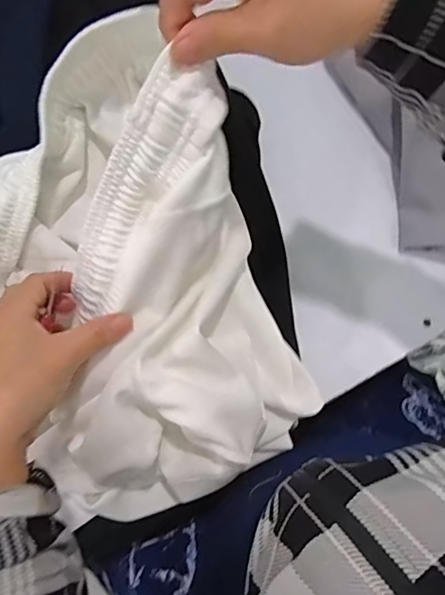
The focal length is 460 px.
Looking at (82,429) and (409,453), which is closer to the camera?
(409,453)

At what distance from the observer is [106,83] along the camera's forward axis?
36.4 cm

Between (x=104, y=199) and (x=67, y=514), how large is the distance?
0.26 m

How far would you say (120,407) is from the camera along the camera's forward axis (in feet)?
1.07

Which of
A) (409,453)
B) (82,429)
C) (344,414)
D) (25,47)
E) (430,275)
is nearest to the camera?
(409,453)

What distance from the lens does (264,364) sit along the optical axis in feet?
1.29

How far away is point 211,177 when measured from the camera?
29.6 centimetres

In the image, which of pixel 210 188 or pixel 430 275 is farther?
pixel 430 275

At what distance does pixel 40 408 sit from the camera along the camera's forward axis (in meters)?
0.28

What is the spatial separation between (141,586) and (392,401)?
319mm

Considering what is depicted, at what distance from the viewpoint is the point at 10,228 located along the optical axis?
1.174 feet

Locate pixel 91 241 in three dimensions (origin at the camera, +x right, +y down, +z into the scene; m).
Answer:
(-0.091, -0.038, 0.322)

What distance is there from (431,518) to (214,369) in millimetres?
179

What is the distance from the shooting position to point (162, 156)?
0.29 meters

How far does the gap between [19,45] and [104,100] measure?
3.28 inches

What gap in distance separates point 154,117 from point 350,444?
32.6cm

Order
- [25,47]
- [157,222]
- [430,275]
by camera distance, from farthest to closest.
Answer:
[430,275]
[25,47]
[157,222]

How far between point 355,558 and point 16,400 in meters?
0.21

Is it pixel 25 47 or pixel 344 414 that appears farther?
pixel 344 414

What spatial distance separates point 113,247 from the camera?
0.32 metres

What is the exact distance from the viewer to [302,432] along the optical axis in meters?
0.42

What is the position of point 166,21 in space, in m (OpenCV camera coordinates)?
(-0.031, -0.147, 0.264)

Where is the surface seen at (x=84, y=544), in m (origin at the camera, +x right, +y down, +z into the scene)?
(-0.165, 0.296, 0.526)
